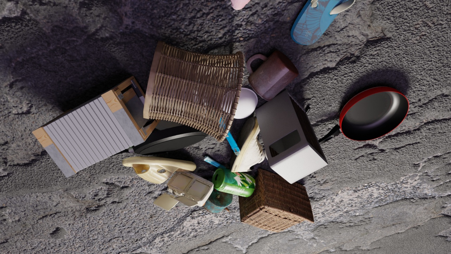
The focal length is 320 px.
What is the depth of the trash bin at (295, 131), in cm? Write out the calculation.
Edges: (271, 99), (305, 177)
Real size across the view ≈ 24.1 cm
Size in pixels = sqrt((305 - 271)^2 + (177 - 99)^2) = 85 px
Depth = focal length * real size / size in pixels = 320 * 24.1 / 85 = 90.7 cm
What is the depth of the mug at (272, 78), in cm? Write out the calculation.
Edges: (252, 88), (287, 57)
Real size across the view ≈ 12.5 cm
Size in pixels = sqrt((287 - 252)^2 + (88 - 57)^2) = 47 px
Depth = focal length * real size / size in pixels = 320 * 12.5 / 47 = 85.1 cm
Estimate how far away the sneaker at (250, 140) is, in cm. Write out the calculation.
Edges: (255, 116), (235, 172)
Real size across the view ≈ 19.1 cm
Size in pixels = sqrt((255 - 235)^2 + (172 - 116)^2) = 59 px
Depth = focal length * real size / size in pixels = 320 * 19.1 / 59 = 103.6 cm
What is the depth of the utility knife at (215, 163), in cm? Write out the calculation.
Edges: (204, 156), (224, 168)
Real size across the view ≈ 8.1 cm
Size in pixels = sqrt((224 - 204)^2 + (168 - 156)^2) = 23 px
Depth = focal length * real size / size in pixels = 320 * 8.1 / 23 = 112.7 cm
